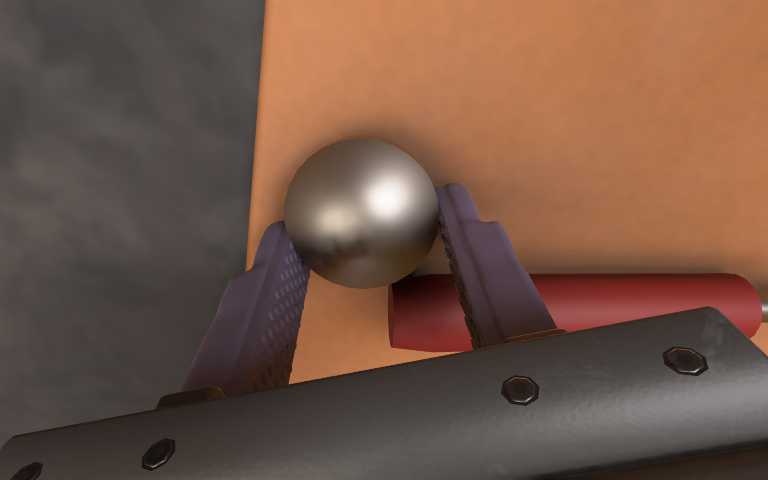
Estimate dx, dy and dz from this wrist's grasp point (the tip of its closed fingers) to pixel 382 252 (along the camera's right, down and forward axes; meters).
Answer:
(0.004, 0.008, -0.022)

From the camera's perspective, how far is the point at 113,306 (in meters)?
0.18

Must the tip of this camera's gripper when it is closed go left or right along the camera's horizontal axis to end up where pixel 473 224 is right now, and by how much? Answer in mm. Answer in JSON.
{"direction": "right", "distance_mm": 29}

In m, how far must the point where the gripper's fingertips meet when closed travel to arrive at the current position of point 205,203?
0.06

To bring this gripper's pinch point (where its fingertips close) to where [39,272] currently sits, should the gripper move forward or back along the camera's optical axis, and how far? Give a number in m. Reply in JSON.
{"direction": "forward", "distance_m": 0.019}

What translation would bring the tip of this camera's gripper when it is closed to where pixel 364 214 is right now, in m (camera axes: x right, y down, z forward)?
(-0.001, -0.003, -0.026)

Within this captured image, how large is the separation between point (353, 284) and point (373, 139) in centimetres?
4.6

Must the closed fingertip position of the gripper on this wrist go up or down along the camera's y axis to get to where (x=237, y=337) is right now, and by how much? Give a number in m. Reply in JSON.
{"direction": "down", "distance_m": 0.026}

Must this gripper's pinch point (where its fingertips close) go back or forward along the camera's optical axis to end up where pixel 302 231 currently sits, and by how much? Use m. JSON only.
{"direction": "back", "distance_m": 0.019}

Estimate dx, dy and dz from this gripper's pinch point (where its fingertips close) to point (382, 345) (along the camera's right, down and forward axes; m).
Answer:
(0.004, 0.049, 0.034)

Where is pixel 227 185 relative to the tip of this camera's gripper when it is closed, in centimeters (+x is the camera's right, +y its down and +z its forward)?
(-5.0, -1.5, 0.3)

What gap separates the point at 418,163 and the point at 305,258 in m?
0.05

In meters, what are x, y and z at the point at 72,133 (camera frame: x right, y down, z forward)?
(-0.102, -0.035, 0.145)

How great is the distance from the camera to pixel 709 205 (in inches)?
6.19

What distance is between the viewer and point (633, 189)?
0.15 metres

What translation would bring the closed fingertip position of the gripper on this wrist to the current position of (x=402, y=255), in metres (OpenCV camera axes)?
(0.010, 0.009, -0.019)

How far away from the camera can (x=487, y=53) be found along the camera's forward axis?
129mm

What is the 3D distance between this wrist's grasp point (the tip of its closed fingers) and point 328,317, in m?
0.05

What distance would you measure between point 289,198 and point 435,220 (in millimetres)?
45

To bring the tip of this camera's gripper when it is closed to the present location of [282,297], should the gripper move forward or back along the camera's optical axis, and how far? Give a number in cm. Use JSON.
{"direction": "back", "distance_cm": 3.1}
